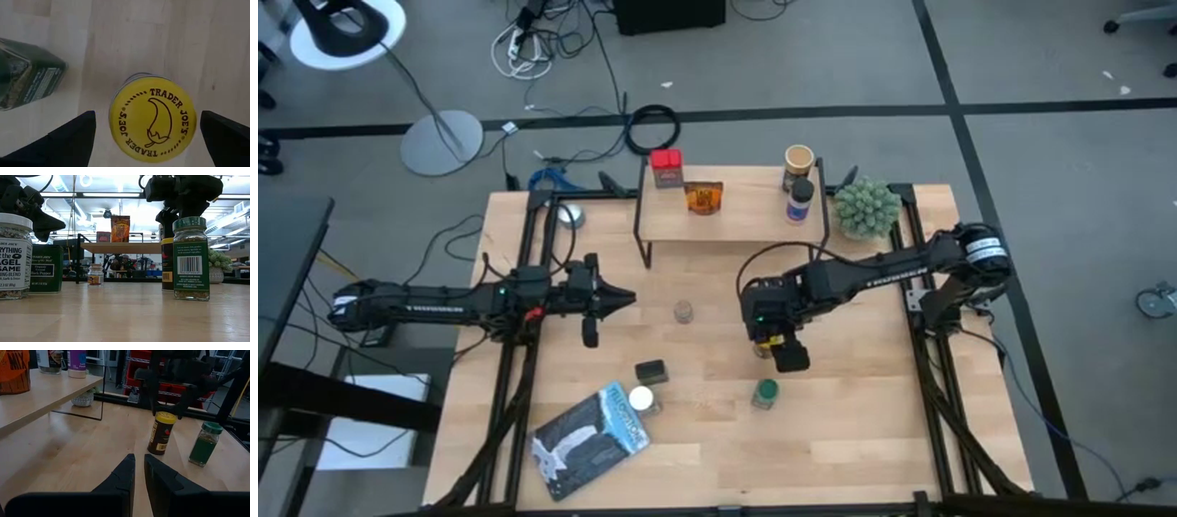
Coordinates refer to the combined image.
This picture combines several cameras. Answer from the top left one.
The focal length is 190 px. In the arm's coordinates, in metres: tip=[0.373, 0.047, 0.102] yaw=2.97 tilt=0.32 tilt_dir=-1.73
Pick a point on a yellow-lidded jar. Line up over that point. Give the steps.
Yellow-lidded jar: pixel (153, 118)
Where the gripper would land: (148, 115)
Offset right in the image: about 0.001 m
Offset up in the image: about 0.000 m
Image right, in the arm's axes = (cos(yaw), sin(yaw)) = (cos(2.97), sin(2.97)) = (-0.985, 0.171)
Image up, in the arm's axes = (-sin(yaw), cos(yaw)) = (-0.171, -0.985)
Move = offset right * image right + offset up * image up = 0.001 * (-0.985, 0.171) + 0.000 * (-0.171, -0.985) = (-0.001, 0.000) m
Goal = tip + move = (0.373, 0.047) + (-0.001, 0.000) = (0.372, 0.047) m
Length of the move = sqrt((-0.001)^2 + 0.000^2) = 0.001 m
Lined up before moving (within 0.02 m)? 0.001 < 0.02, so yes
